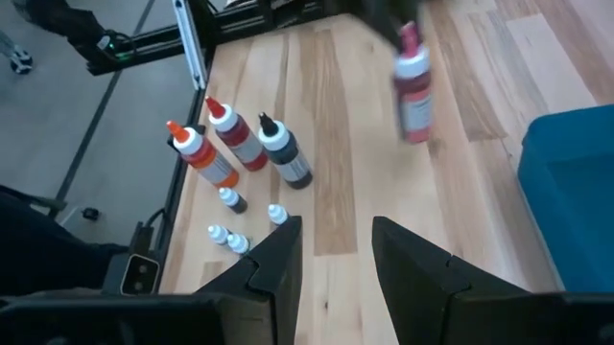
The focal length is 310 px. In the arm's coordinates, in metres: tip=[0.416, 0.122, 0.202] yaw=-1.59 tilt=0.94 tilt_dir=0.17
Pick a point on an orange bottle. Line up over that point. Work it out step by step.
Orange bottle: at (201, 154)
Where the gripper would land: (377, 313)
Gap right in the picture ≈ -0.167 m
Gap up in the picture ≈ 0.157 m
Picture right, in the arm's axes = (cos(yaw), sin(yaw)) = (cos(-1.59), sin(-1.59)) = (-0.019, -1.000)
Picture up, in the arm's axes = (-sin(yaw), cos(yaw)) = (1.000, -0.019)
Move = gap right * picture right + gap up * picture up = -0.167 * (-0.019, -1.000) + 0.157 * (1.000, -0.019) = (0.160, 0.164) m
Goal = tip + move = (0.416, 0.122) + (0.160, 0.164) = (0.576, 0.286) m
Distance to move = sqrt(0.160^2 + 0.164^2) = 0.229 m
Already lined up (within 0.02 m)? 0.229 >= 0.02, so no
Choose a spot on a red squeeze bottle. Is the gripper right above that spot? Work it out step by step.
Red squeeze bottle: at (413, 63)
Where the gripper would land: (377, 313)
Gap right in the picture ≈ 0.055 m
Gap up in the picture ≈ 0.164 m
Picture right, in the arm's axes = (cos(yaw), sin(yaw)) = (cos(-1.59), sin(-1.59)) = (-0.019, -1.000)
Picture up, in the arm's axes = (-sin(yaw), cos(yaw)) = (1.000, -0.019)
Move = gap right * picture right + gap up * picture up = 0.055 * (-0.019, -1.000) + 0.164 * (1.000, -0.019) = (0.163, -0.058) m
Goal = tip + move = (0.416, 0.122) + (0.163, -0.058) = (0.579, 0.064) m
Distance to move = sqrt(0.163^2 + (-0.058)^2) = 0.173 m
Lined up (within 0.02 m)? 0.173 >= 0.02, so no
